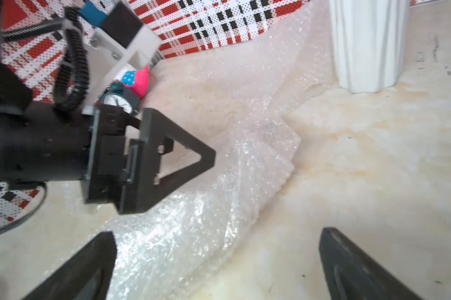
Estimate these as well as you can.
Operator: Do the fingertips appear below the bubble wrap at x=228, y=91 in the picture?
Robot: yes
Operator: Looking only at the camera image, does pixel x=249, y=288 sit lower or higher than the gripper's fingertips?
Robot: lower
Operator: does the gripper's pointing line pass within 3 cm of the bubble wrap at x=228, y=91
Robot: no
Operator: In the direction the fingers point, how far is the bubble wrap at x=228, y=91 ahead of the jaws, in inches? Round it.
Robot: 16 in
